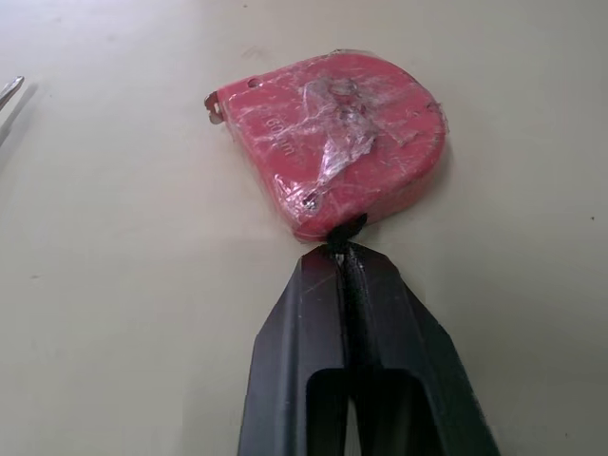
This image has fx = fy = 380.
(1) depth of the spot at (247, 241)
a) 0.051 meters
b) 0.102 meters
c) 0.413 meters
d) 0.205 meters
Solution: b
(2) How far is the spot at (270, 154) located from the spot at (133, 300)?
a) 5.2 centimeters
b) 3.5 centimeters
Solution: a
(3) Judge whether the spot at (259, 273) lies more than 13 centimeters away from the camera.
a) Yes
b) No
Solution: b
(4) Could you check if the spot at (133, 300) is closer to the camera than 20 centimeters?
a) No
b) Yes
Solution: b
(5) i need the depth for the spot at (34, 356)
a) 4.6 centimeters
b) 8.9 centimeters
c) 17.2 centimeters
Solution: b
